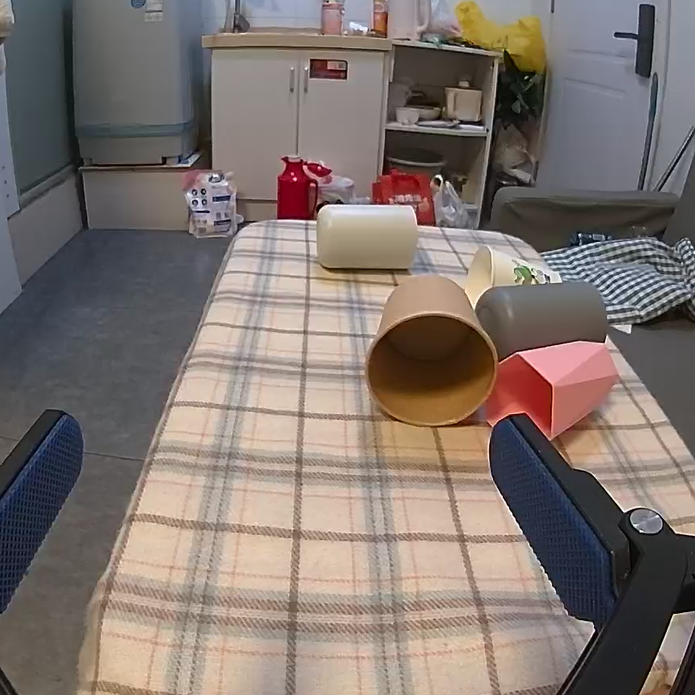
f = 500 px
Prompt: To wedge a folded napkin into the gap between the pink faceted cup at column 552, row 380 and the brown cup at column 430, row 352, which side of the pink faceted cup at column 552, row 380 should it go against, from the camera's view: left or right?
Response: left

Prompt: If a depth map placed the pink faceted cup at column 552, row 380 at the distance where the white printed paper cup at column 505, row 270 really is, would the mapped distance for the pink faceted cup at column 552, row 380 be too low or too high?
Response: too high

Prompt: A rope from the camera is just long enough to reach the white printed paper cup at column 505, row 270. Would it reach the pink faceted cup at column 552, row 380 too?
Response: yes

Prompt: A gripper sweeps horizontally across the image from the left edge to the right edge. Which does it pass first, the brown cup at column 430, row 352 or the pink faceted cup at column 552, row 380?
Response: the brown cup

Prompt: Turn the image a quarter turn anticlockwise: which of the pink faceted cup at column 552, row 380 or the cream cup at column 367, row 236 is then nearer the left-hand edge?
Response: the cream cup

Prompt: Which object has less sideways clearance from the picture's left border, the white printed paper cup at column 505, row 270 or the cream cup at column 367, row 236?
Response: the cream cup

